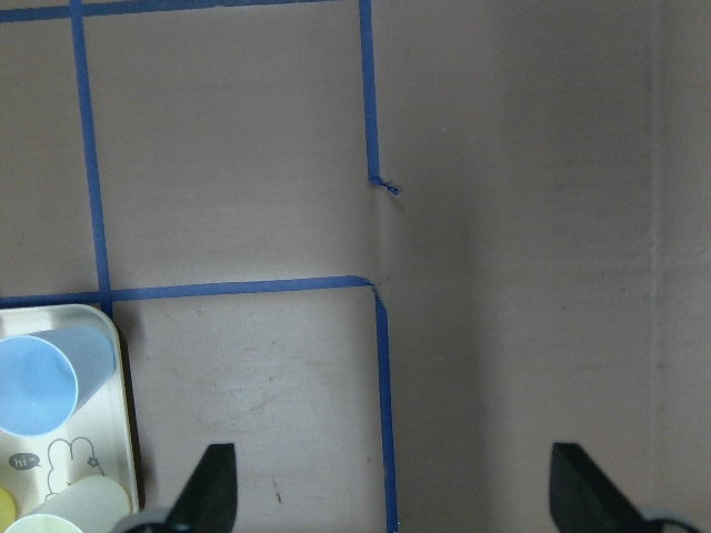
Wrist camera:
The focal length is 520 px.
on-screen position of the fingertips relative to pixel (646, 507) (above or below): Above.
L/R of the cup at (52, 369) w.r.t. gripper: Left.
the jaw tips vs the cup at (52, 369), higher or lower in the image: Lower.
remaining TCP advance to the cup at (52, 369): 11 in.
